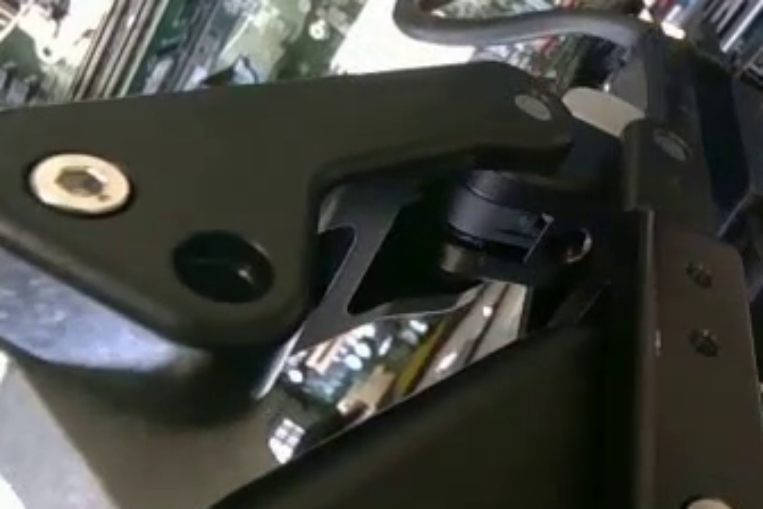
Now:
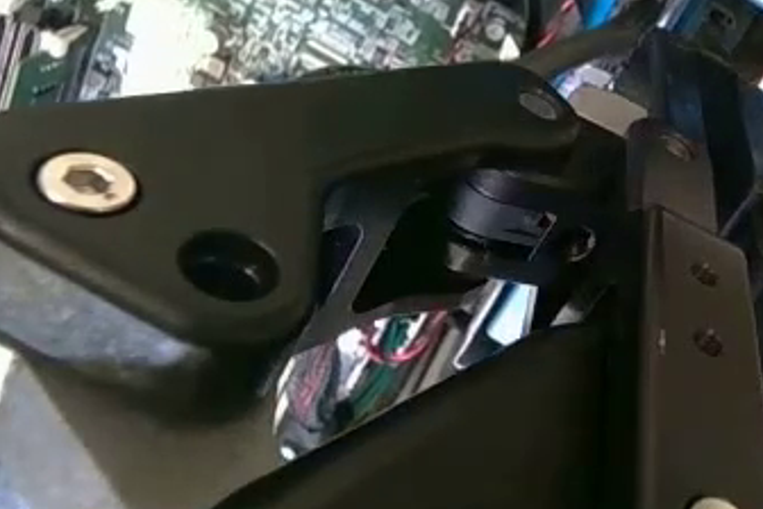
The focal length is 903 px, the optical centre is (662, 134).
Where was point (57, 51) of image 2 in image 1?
out of view
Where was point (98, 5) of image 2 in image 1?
out of view
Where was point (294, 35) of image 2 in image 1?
out of view
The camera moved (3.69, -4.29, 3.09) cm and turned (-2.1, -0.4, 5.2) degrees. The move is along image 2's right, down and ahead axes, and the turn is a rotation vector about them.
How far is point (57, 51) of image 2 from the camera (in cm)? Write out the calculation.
Match in image 1: out of view, so can't triangulate
Depth by eye ≈ 30.4 cm
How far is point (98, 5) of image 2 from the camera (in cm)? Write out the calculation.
Match in image 1: out of view, so can't triangulate
Depth by eye ≈ 31.6 cm
